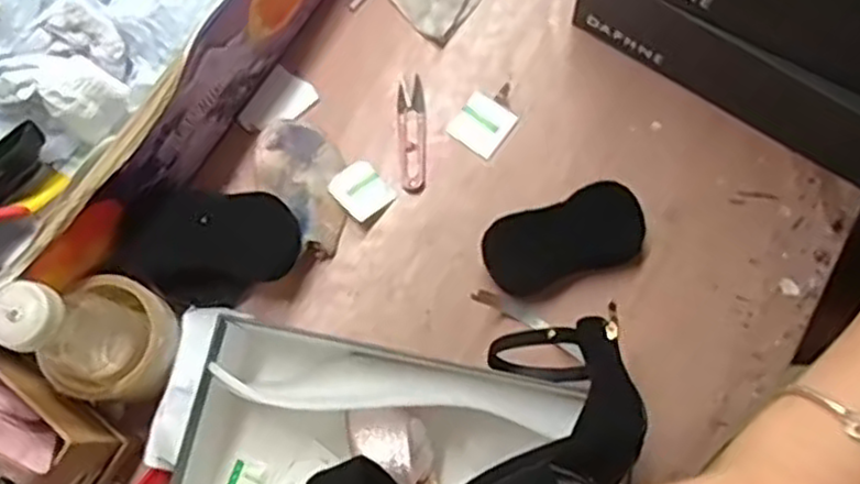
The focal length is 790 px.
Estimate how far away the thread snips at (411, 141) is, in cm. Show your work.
Edges: (415, 74), (414, 194)
True span ≈ 10.3 cm
Span in the image = √((415 - 414)² + (194 - 74)²) = 120 px
Distance = focal length · true span / span in the image = 790 · 10.3 / 120 = 67.8 cm
